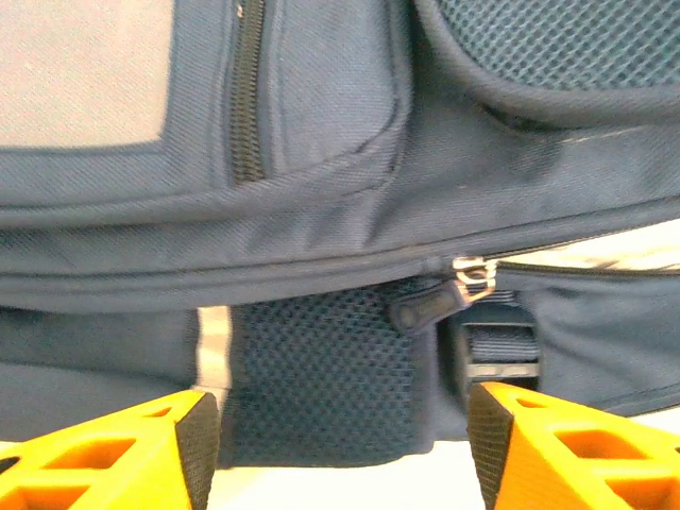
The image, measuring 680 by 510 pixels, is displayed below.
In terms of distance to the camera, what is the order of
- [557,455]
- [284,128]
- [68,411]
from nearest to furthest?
[557,455], [284,128], [68,411]

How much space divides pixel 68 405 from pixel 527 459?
0.163 metres

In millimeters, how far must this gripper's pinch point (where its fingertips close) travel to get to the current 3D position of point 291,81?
84

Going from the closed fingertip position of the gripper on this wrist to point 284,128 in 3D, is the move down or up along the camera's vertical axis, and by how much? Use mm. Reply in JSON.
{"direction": "up", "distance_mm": 68}

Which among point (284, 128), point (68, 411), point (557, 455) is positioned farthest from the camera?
point (68, 411)

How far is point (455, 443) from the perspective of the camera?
0.171m

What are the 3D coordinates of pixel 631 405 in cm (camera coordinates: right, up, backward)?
(12.2, -6.3, -16.9)

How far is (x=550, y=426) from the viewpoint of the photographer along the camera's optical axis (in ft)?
0.230

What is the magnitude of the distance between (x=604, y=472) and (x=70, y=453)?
8.2cm

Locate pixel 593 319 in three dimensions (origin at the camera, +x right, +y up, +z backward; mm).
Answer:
(102, -26, -162)

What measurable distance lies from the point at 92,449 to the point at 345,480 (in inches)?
4.84

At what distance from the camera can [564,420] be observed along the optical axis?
0.234 ft

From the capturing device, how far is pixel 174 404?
0.082m

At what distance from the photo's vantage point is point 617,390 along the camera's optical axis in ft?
0.558

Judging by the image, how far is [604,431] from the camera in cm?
6.9

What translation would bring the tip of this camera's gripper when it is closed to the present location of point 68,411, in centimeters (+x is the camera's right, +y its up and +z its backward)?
(-10.3, -2.6, -6.2)

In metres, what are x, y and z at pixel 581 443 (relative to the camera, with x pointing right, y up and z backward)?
(0.044, -0.034, -0.072)

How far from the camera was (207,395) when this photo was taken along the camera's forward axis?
0.089 meters

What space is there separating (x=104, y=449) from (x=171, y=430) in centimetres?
1.3

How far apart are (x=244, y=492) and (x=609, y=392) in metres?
0.155

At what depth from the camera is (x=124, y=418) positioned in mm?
76

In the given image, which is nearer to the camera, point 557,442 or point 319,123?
point 557,442

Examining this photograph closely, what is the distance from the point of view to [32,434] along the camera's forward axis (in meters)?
0.156

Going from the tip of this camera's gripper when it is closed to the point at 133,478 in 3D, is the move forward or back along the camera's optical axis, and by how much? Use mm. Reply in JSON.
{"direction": "back", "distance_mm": 35}

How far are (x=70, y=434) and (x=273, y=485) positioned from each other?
0.117 meters

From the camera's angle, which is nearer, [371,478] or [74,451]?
[74,451]

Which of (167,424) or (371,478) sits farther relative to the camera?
(371,478)
